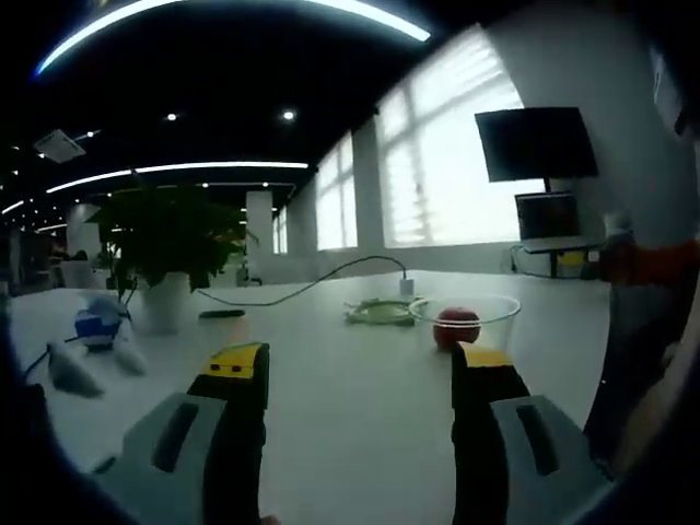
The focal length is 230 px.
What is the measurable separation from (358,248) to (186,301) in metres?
2.722

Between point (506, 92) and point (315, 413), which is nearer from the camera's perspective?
point (315, 413)

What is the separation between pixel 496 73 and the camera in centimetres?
111.0

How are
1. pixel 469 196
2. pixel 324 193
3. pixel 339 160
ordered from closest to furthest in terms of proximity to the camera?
pixel 469 196
pixel 339 160
pixel 324 193

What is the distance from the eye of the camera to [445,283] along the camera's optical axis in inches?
33.30

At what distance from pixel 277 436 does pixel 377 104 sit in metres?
3.125

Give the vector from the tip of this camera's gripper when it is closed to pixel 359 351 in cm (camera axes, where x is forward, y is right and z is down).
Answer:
(19.7, 0.5, 10.0)

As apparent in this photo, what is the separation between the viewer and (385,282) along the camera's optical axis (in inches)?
39.53

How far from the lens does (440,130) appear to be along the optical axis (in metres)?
1.731

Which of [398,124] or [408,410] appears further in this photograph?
[398,124]

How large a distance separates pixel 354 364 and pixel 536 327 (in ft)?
1.025

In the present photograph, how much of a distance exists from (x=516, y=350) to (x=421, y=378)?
14.8cm

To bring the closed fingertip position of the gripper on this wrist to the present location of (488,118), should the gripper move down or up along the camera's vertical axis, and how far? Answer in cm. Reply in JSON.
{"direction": "up", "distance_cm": 68.5}

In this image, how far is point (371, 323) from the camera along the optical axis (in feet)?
1.503

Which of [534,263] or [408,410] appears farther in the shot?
[534,263]

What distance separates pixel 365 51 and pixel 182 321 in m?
2.720

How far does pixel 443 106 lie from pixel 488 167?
1173 mm

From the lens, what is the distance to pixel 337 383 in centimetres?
23.4

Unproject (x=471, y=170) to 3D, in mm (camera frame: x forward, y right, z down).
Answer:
(1504, 852, -598)

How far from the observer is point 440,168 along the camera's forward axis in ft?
5.873

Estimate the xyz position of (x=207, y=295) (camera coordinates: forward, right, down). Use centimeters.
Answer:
(77.4, -60.4, 18.3)

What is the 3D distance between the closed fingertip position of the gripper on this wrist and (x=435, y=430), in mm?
118

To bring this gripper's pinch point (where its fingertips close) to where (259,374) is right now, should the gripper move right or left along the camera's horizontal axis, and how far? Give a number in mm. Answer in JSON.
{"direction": "left", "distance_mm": 40}

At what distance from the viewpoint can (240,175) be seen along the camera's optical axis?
435.1cm

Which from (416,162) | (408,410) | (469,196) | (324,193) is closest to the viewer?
(408,410)

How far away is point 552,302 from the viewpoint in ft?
1.282

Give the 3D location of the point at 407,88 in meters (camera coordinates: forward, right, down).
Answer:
(2.012, 0.536, -1.751)
